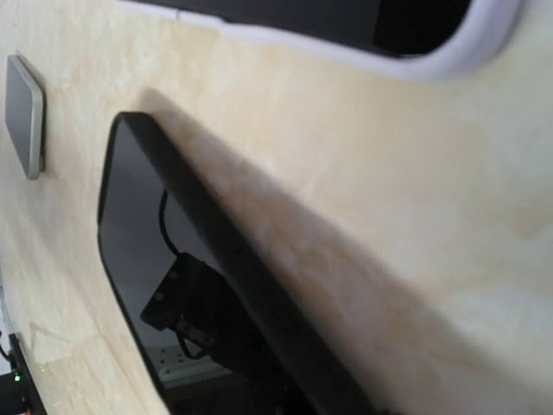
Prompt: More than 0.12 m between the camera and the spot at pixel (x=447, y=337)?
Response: Nope.

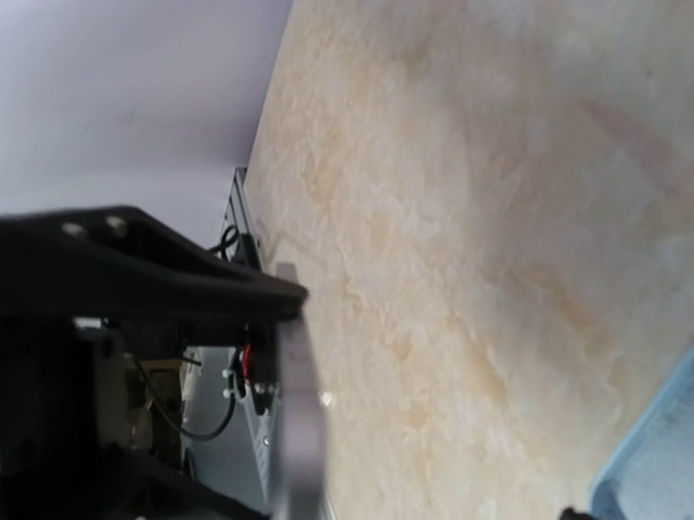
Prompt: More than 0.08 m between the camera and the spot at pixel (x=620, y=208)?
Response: Yep.

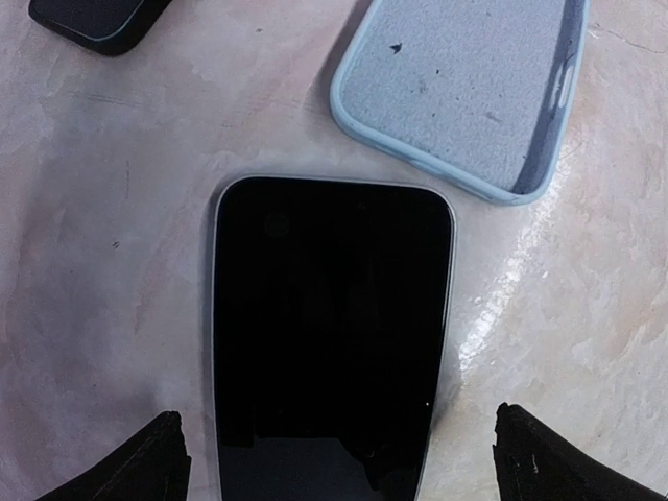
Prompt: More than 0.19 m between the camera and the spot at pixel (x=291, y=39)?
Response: Nope.

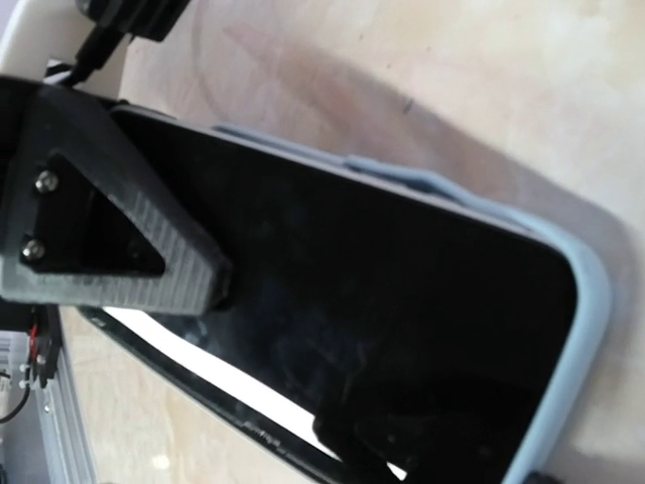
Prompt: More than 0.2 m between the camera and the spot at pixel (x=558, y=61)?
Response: Nope.

